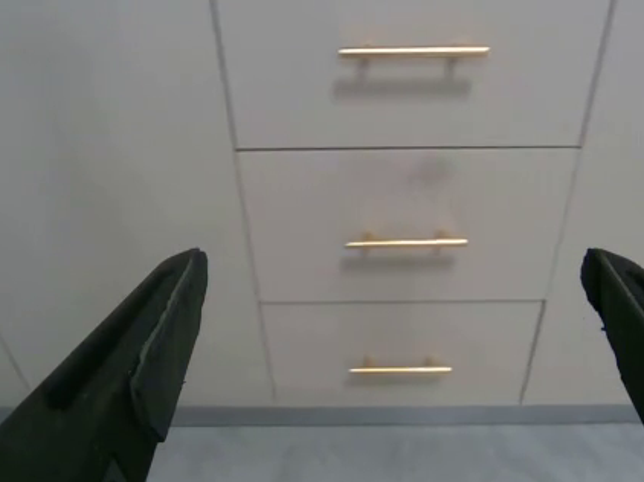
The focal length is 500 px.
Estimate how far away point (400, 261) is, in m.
0.66
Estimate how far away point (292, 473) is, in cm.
81.5
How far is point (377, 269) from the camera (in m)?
0.67
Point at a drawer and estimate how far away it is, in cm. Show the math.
Position in the image: (313, 98)
Endpoints: (226, 73), (592, 73)
Apparent size = 592 - 226 = 366 px
True size: about 39.1 cm
Depth = focal length * true size / apparent size = 500 * 39.1 / 366 = 53.4 cm
